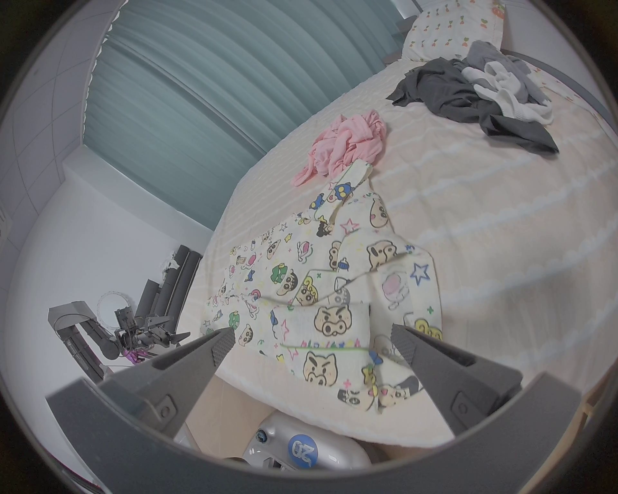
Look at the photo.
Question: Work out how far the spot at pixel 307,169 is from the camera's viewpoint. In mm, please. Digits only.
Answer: 478

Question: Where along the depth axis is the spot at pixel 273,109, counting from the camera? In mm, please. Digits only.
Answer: 1141

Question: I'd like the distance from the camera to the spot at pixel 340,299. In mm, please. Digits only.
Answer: 229

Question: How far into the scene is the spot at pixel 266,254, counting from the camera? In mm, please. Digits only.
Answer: 420

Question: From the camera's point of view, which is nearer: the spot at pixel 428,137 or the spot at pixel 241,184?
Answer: spot at pixel 428,137

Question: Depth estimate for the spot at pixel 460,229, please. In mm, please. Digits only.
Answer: 156

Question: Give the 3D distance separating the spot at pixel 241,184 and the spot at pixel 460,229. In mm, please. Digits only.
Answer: 1475

